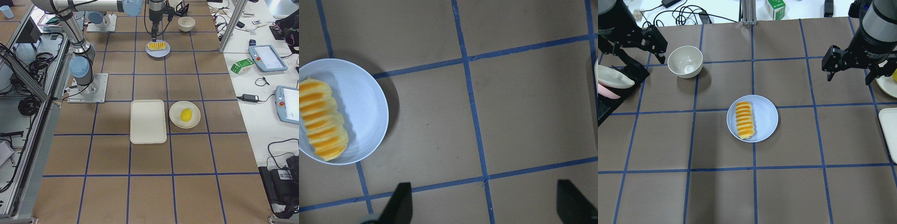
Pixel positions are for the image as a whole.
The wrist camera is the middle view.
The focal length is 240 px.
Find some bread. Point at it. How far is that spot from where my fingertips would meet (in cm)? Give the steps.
Where the fingertips would meet: at (482, 186), depth ~ 16.0 cm
Bread: at (320, 118), depth ~ 42.3 cm
Ahead = object depth - fingertip depth = 42.3 - 16.0 = 26.3 cm
Right of the fingertips ~ -26.8 cm
Down from the fingertips ~ -2.5 cm
Straight-line distance = sqrt(ahead**2 + right**2 + down**2) = sqrt(26.3**2 + (-26.8)**2 + (-2.5)**2) = 37.6 cm
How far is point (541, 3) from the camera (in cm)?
43.6
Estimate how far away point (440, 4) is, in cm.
43.7
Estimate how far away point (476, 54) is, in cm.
44.9
